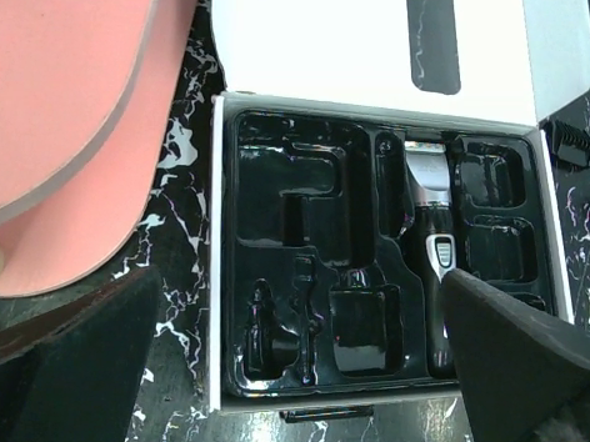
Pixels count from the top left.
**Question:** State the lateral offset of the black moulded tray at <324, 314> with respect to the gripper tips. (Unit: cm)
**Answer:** Right 1.4 cm

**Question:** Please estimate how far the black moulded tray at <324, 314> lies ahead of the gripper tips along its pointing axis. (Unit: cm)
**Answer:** Around 8.1 cm

